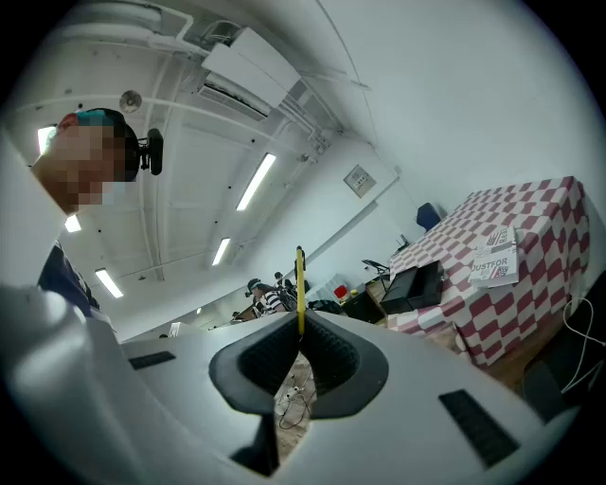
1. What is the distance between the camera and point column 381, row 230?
about 2767 mm
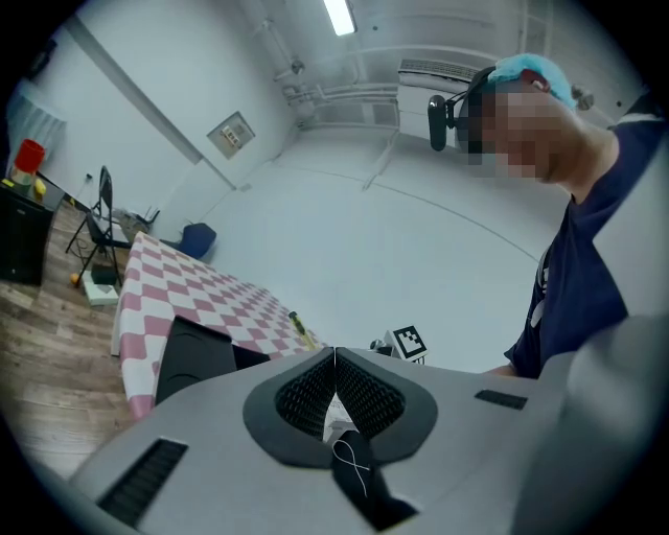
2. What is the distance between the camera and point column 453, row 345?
about 784 mm
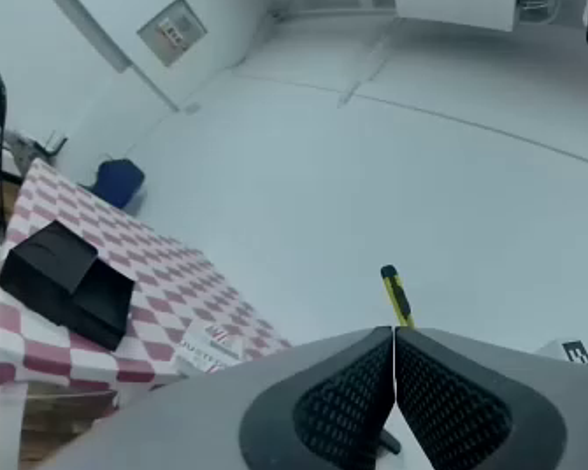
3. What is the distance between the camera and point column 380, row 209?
about 1182 mm
